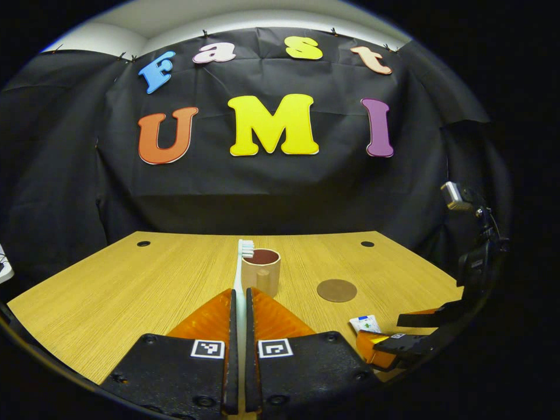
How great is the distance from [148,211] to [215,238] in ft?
1.119

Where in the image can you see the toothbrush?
(238, 274)

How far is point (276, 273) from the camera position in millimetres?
320

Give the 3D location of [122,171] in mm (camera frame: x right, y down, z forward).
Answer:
(-688, -208, 595)

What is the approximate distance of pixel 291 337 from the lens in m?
0.070

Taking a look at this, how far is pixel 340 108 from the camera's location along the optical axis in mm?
642

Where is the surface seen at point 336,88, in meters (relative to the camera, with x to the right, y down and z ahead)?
(0.283, -0.596, 0.628)

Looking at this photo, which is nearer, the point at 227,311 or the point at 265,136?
the point at 227,311

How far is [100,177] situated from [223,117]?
0.657 meters

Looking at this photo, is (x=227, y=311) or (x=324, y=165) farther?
(x=324, y=165)

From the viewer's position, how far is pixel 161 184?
2.085 feet

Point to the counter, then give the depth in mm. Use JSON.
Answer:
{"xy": [127, 291], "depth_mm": 260}

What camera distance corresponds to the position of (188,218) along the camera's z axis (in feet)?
2.193

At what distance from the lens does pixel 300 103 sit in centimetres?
62.6

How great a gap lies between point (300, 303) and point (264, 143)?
588 mm

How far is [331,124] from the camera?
0.652m

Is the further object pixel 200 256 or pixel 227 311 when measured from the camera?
pixel 200 256

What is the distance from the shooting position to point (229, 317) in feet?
0.315

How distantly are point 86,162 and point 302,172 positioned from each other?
0.967m
